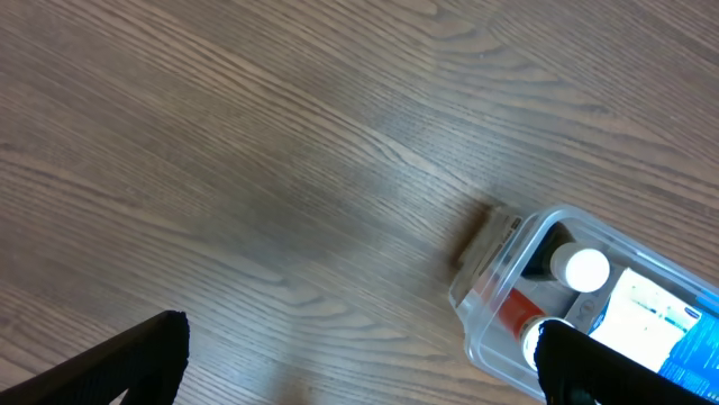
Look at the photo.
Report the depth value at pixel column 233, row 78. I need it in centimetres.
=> ~32 centimetres.
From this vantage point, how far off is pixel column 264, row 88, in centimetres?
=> ~32 centimetres.
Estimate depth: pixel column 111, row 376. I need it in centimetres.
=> ~7 centimetres.
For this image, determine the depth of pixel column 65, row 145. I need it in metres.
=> ~0.32 metres.
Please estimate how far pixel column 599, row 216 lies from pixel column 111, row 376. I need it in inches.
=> ~16 inches.
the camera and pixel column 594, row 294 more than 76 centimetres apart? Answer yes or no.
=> No.
